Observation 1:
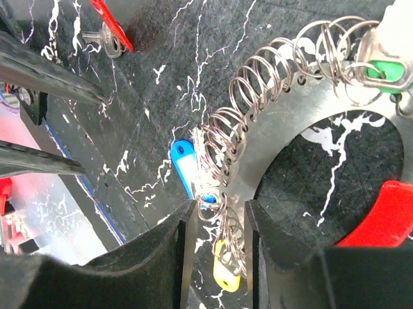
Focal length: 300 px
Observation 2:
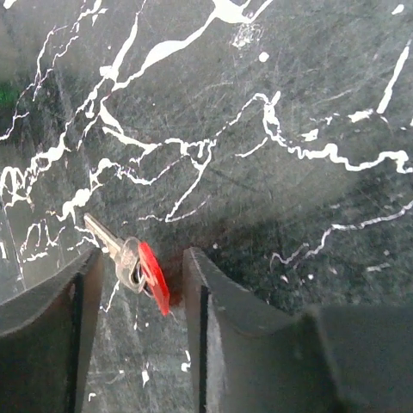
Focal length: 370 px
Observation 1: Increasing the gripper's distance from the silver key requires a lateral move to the left.
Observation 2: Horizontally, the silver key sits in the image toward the left.
